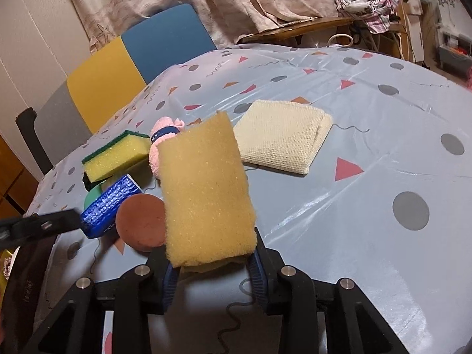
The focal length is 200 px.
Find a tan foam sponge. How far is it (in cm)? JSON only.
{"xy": [206, 193], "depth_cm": 8.5}
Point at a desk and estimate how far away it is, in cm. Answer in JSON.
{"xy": [379, 154], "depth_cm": 12.3}
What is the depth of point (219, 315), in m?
0.099
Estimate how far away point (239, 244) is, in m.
0.080
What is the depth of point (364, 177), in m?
0.118
